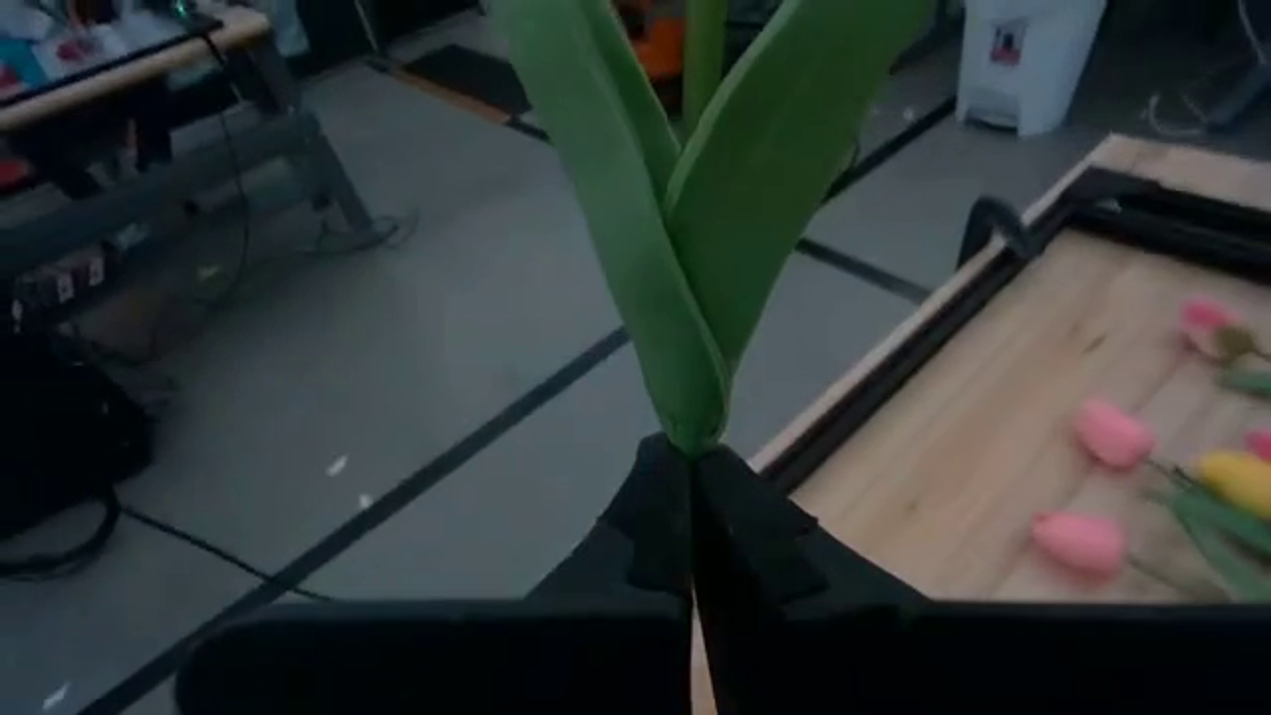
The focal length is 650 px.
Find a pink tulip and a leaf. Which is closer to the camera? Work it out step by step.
Pink tulip: at (1083, 539), depth ~ 36.5 cm
Leaf: at (769, 142), depth ~ 9.5 cm
Compare the depths: 9.5 < 36.5
Closer: leaf
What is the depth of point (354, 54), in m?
4.137
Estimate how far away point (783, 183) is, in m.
0.098
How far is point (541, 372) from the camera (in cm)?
186.7
